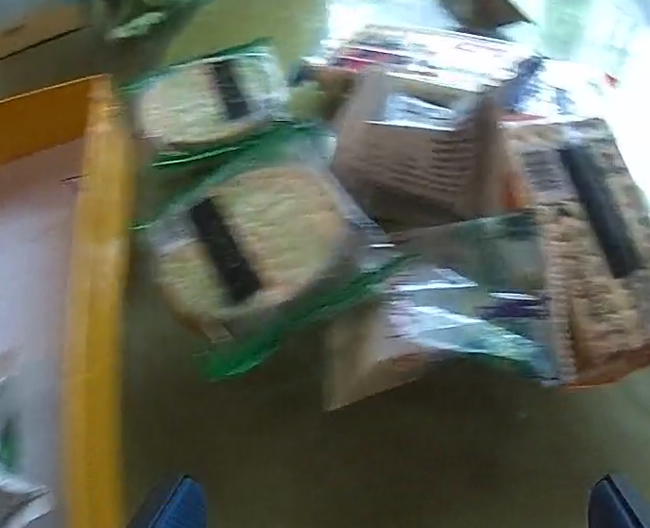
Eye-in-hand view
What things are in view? Clear food packages, brown packages, a yellow-edged box, gripper tips
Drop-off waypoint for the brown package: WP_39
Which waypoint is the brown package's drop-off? The brown package's drop-off waypoint is WP_39.
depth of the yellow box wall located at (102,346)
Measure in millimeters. 182
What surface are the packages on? A plain olive-brown surface
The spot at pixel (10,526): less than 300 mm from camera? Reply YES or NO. YES
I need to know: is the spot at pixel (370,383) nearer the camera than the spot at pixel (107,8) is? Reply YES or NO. YES
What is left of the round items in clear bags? A box with a yellow edge
